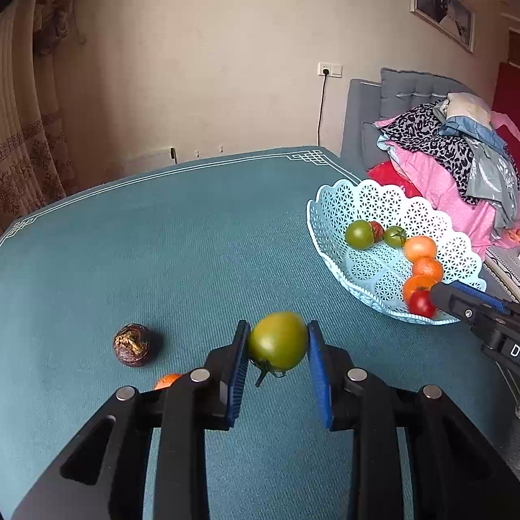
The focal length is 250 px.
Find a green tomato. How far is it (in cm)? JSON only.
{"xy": [277, 341], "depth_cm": 10.2}
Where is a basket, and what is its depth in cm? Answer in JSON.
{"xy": [332, 195], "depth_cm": 28.6}
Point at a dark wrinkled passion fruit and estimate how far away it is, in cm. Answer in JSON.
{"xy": [133, 345], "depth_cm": 17.1}
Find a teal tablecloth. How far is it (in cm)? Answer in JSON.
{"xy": [158, 252], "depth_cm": 27.5}
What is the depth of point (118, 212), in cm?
32.9
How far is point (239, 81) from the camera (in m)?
1.050
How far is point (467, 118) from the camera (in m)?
0.819
